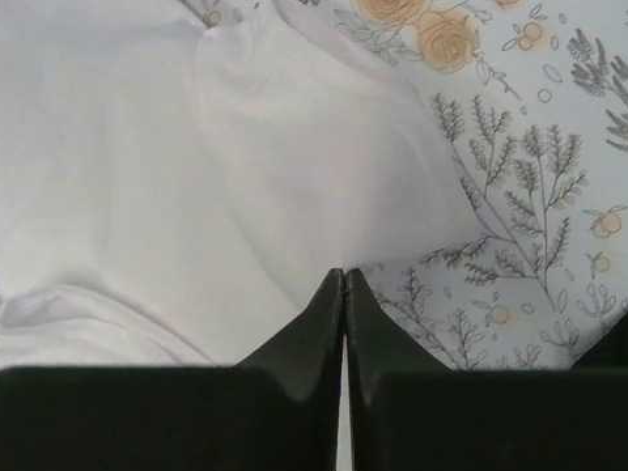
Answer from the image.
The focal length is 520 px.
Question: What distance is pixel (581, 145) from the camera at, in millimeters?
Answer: ~238 mm

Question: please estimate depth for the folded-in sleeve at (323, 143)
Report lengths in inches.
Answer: ~9.5 in

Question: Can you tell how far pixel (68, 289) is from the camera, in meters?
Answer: ~0.325 m

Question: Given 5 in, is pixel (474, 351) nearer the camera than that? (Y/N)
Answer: N

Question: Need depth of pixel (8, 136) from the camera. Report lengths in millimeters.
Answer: ~332 mm

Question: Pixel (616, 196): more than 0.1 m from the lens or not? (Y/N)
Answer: Y

